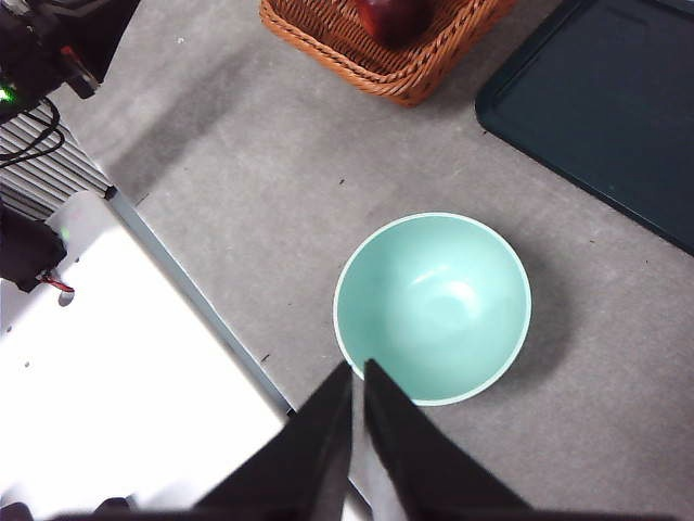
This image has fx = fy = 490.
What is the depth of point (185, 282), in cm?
43.7
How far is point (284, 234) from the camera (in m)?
0.416
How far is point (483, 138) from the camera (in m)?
0.386
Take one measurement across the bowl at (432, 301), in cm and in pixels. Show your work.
Actual size ~ 12.1 cm
Edge pixels: (346, 265), (520, 347)
Apparent size = sqrt((520 - 346)**2 + (347 - 265)**2) = 192 px
